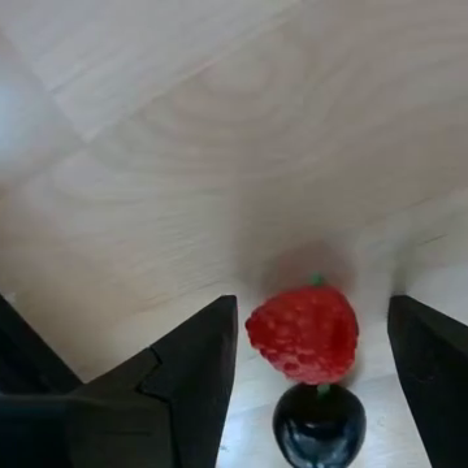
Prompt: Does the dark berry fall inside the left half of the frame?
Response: no

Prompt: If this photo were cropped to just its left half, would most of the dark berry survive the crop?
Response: no

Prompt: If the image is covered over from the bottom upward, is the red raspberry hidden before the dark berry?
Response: no

